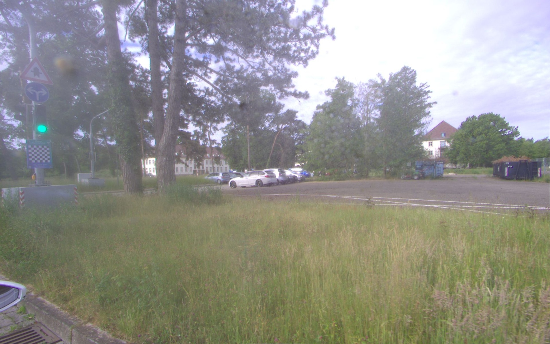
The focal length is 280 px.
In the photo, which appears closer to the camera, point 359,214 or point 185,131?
point 359,214

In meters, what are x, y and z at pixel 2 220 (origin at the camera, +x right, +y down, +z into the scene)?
(-5.64, 0.86, 5.82)

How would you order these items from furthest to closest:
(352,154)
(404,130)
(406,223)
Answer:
(352,154)
(404,130)
(406,223)

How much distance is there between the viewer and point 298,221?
19.1 ft

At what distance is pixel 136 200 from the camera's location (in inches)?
391

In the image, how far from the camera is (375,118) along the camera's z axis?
28.5m

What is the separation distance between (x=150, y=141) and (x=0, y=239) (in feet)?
255

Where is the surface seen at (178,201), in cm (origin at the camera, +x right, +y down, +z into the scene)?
(-316, 76, 922)

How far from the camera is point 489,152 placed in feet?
216

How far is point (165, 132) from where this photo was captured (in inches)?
469

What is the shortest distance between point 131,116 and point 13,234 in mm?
7094

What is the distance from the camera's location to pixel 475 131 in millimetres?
63260

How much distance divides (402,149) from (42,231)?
29648mm

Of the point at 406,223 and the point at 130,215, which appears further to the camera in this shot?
the point at 130,215

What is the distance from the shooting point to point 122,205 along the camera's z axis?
9.16 m

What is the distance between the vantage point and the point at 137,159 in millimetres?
11685

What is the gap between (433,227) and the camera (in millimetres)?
4602

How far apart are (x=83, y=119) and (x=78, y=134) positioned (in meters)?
3.53

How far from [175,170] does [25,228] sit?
6.76 metres

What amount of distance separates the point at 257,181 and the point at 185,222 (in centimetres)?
1809

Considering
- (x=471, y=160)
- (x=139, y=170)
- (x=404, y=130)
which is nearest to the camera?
(x=139, y=170)

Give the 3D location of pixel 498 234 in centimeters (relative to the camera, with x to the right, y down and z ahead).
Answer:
(280, 69, 352)

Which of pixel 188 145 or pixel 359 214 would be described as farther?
pixel 188 145
